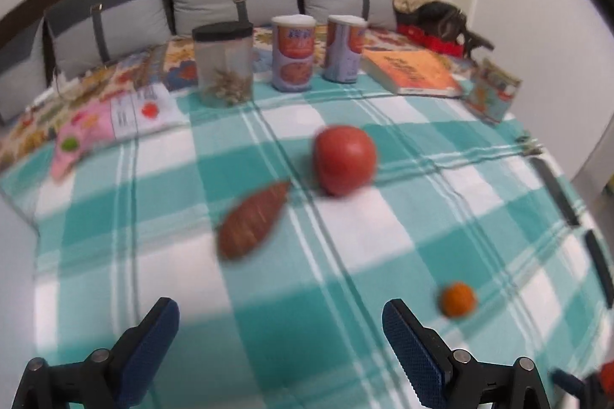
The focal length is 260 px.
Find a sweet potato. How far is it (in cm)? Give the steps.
Pixel: (253, 221)
Endpoints: (240, 201), (268, 237)
Size in pixels = √((268 − 240)² + (237 − 201)²) = 46 px
True size ≈ 3.5 cm
Depth = focal length × true size / size in pixels = 260 × 3.5 / 46 = 19.8 cm
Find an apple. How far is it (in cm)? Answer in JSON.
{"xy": [344, 164], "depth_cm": 21.3}
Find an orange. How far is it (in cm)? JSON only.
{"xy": [457, 299], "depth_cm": 17.2}
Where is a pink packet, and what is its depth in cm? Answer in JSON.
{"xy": [84, 138], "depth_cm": 26.9}
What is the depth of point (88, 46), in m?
0.65
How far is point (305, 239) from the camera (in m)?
0.23
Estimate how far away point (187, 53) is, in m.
0.70
